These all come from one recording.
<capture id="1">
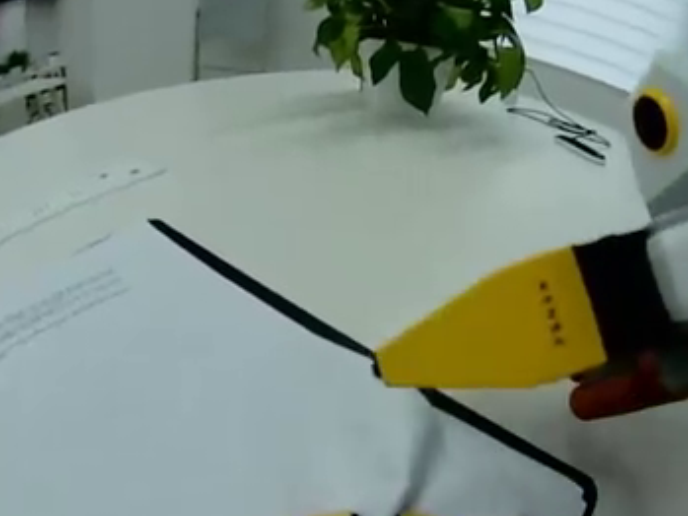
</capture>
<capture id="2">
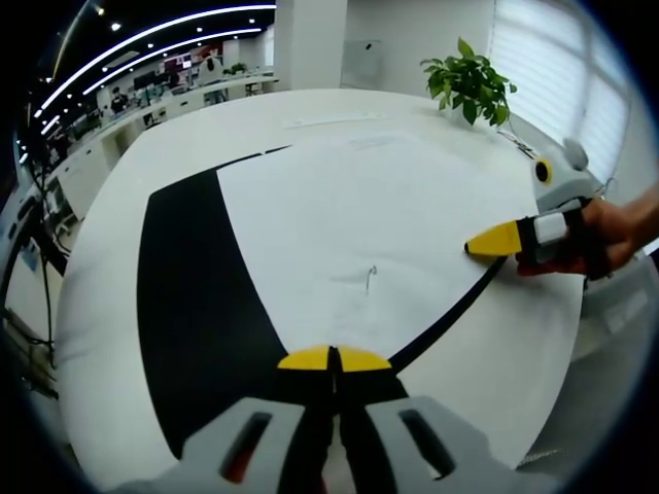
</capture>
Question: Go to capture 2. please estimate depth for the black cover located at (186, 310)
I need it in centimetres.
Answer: 13.0 cm

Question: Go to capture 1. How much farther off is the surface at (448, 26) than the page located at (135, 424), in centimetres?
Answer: 35.0 cm

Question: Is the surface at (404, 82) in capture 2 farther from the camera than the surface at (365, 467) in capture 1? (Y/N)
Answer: Y

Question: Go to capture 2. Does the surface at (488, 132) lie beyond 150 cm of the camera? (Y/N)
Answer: N

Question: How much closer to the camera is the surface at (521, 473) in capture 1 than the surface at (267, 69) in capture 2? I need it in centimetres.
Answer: 380.8 cm

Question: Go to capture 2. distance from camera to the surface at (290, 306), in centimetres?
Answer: 13.9 cm

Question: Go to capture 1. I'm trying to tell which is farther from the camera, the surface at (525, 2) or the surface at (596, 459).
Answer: The surface at (525, 2)

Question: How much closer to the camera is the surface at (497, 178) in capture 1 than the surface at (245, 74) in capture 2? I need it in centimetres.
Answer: 311.4 cm

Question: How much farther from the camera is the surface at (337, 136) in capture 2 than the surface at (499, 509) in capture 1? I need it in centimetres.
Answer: 22.5 cm

